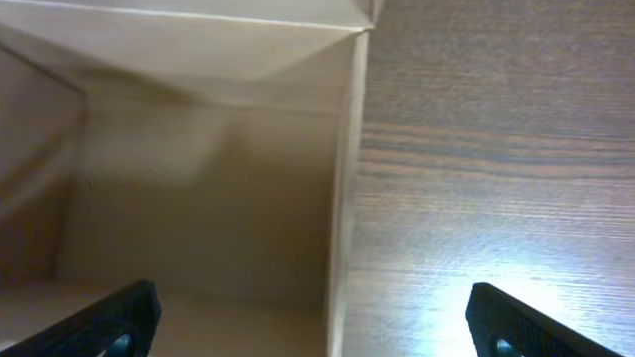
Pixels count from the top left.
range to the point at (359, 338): 235 mm
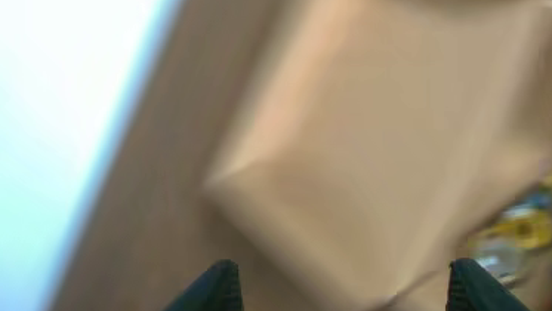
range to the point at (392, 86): 301 mm
